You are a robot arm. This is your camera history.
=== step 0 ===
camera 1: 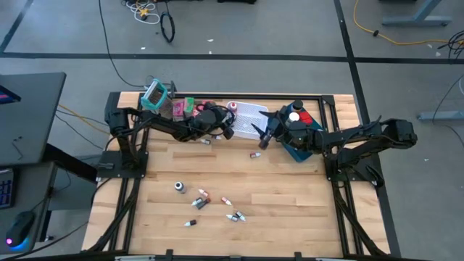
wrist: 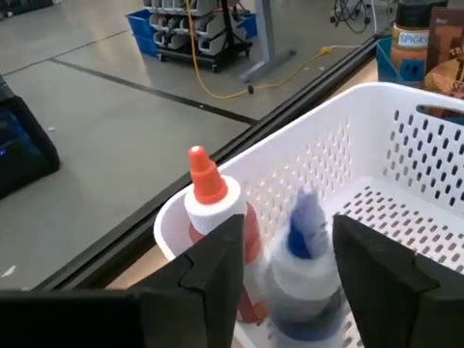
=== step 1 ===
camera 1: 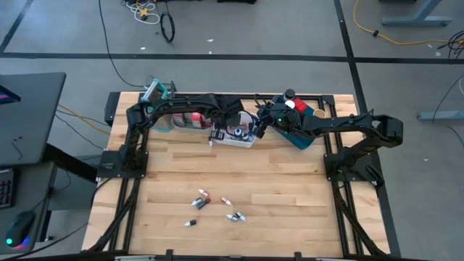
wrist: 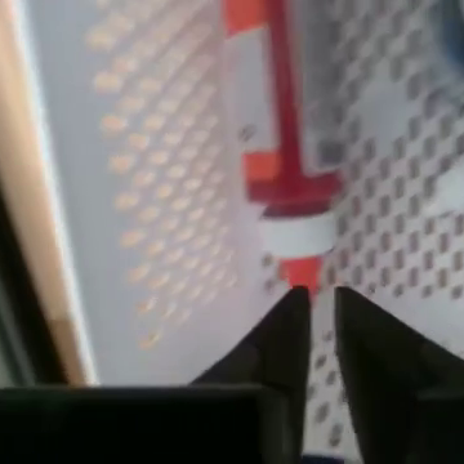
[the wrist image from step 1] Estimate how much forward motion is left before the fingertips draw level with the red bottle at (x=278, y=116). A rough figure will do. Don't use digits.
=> four centimetres
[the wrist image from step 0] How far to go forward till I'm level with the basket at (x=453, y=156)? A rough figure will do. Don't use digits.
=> eleven centimetres
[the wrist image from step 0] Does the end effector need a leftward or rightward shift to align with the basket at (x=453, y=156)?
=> right
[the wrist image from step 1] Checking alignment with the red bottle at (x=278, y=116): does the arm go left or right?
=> left
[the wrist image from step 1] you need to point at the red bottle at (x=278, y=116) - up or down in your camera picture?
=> up
